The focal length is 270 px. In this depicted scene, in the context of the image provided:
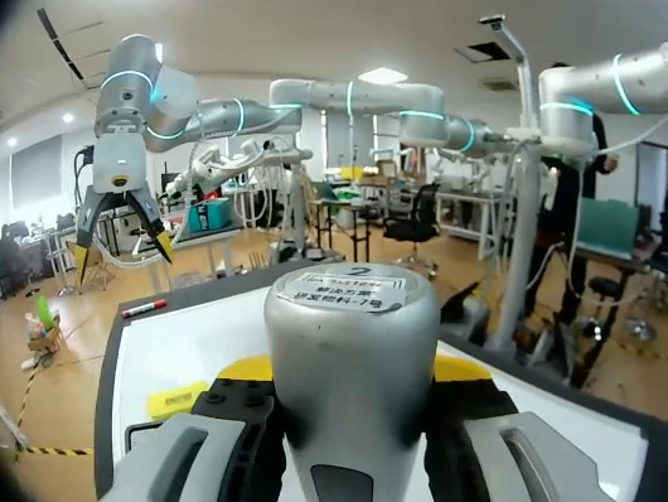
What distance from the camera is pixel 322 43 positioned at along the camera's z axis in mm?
2496

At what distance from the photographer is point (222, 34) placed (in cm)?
197.3

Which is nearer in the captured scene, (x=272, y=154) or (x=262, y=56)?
(x=272, y=154)

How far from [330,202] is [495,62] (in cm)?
294.1

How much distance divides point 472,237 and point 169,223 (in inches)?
139.28

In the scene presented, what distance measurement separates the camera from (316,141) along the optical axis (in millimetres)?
4991

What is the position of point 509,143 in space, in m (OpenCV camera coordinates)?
(0.612, -0.380, 0.736)

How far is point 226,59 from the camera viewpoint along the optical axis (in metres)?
2.625

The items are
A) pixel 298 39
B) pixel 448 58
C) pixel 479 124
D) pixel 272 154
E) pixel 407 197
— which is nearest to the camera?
pixel 479 124

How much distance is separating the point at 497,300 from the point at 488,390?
2165mm

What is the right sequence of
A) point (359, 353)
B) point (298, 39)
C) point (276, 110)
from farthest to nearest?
point (298, 39), point (276, 110), point (359, 353)

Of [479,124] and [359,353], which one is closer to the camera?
[359,353]

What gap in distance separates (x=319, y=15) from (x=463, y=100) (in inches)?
138.98

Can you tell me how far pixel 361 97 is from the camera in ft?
2.104

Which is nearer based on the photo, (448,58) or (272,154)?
(272,154)

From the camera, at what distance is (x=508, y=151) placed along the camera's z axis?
32.01 inches

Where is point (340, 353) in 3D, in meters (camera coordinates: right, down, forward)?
(0.001, 0.025, 0.062)

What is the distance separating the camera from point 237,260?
3.066m

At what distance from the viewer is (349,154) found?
4994mm

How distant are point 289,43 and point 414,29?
1.459 metres

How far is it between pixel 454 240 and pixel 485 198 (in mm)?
1041

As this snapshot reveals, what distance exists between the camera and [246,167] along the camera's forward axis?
4.964 feet

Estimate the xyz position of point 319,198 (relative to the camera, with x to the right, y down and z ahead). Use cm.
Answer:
(-15.5, -54.4, 275.3)
